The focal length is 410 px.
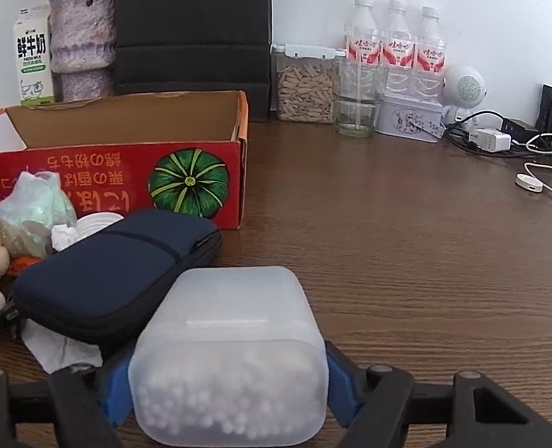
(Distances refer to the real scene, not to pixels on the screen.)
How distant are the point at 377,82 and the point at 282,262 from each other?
42.5 centimetres

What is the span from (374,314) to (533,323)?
0.117 metres

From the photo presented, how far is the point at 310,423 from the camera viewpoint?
0.103 meters

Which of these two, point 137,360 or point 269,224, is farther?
point 269,224

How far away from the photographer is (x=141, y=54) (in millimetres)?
598

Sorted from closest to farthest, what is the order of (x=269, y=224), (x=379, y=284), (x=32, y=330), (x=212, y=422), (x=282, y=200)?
(x=212, y=422)
(x=32, y=330)
(x=379, y=284)
(x=269, y=224)
(x=282, y=200)

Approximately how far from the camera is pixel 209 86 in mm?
619

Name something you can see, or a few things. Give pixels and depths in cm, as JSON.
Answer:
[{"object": "brown table", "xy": [422, 251], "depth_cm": 29.9}, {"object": "black paper bag", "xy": [193, 17], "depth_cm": 57.3}, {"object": "seed jar", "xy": [305, 85], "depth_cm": 61.8}, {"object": "dark blue zip case", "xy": [117, 273], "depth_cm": 18.6}, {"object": "frosted plastic box", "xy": [231, 350], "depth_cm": 10.4}, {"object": "open red cardboard box", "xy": [100, 175], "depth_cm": 27.4}]

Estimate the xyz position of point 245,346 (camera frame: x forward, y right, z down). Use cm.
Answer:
(10.5, -0.8, 3.3)

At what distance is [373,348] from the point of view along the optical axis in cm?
20.6

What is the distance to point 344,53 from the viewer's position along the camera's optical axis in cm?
59.7

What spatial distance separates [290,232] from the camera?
1.022 ft

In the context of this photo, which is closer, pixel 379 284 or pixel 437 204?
pixel 379 284

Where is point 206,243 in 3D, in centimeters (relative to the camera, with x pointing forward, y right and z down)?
(24.1, -4.2, 1.1)

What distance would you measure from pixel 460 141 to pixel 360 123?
0.187 meters

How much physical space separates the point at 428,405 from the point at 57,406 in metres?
0.084

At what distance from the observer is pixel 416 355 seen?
20.1 centimetres

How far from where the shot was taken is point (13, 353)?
176 mm
